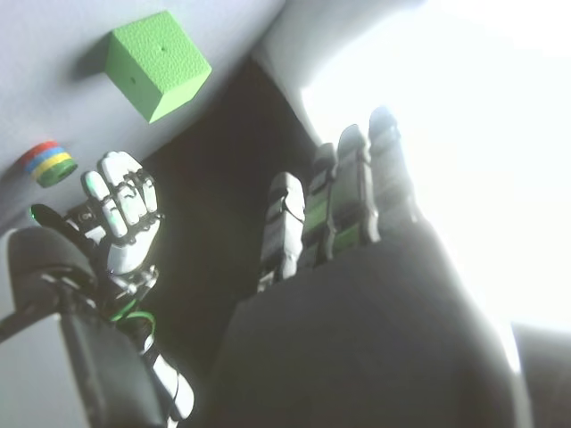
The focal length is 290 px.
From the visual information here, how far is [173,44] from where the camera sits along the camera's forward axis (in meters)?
0.255

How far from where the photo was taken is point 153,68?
0.241m

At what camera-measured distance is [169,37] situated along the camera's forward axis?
0.253 meters

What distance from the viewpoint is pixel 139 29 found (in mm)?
239
